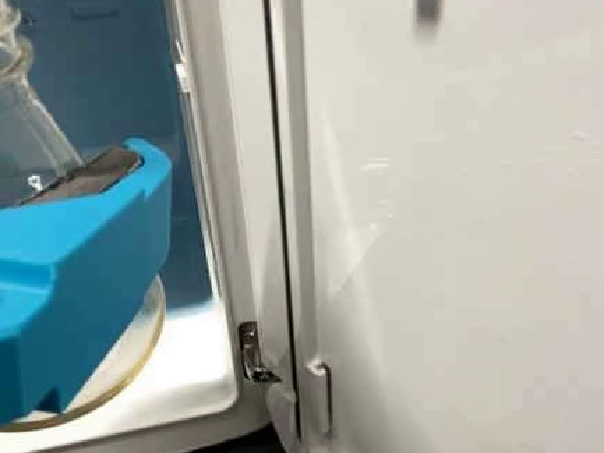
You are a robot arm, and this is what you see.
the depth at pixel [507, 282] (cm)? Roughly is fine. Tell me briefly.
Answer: Its depth is about 15 centimetres.
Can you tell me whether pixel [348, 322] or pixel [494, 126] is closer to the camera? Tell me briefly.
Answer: Looks like pixel [494, 126].
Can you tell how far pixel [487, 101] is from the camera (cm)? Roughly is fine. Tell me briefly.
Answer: Roughly 14 centimetres from the viewpoint.
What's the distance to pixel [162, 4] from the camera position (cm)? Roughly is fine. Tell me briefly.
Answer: Pixel [162, 4] sits about 41 centimetres away.
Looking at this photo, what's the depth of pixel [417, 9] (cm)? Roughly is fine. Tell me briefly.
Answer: It's roughly 15 centimetres from the lens.
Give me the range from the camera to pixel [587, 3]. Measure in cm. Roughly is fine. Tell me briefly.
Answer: 12 centimetres.
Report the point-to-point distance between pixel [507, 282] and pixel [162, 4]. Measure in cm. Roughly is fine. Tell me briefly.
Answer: Straight line: 33 centimetres.
